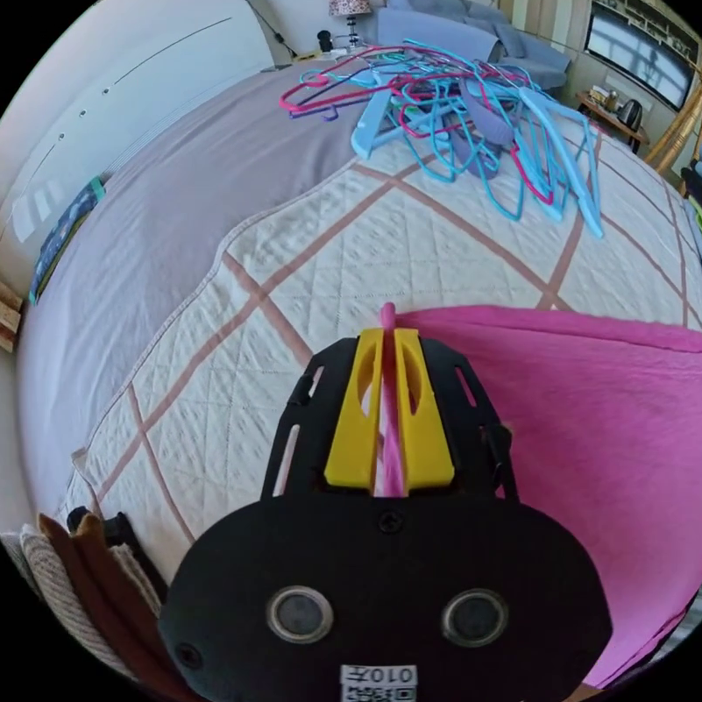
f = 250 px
**Question:** Estimate the distance from the camera to the point at [242, 392].
**Answer:** Looking through the camera, the point at [242, 392] is about 19.5 centimeters away.

**Question:** Estimate the distance from the camera to the point at [291, 359].
**Answer:** Looking through the camera, the point at [291, 359] is about 19.5 centimeters away.

**Question:** Estimate the distance from the camera to the point at [448, 478].
**Answer:** Looking through the camera, the point at [448, 478] is about 6.0 centimeters away.

**Question:** Estimate the distance from the camera to the point at [427, 184].
**Answer:** Looking through the camera, the point at [427, 184] is about 23.1 centimeters away.

